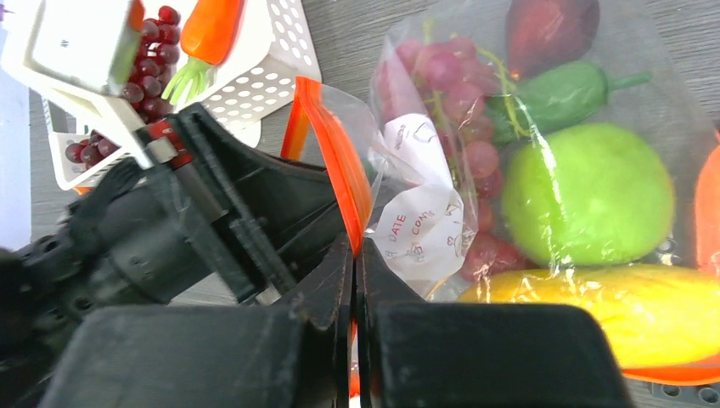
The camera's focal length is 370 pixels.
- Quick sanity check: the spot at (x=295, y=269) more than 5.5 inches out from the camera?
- yes
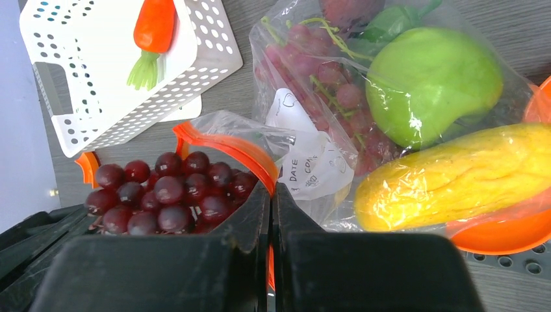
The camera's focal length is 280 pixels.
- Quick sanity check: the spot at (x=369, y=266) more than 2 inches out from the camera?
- no
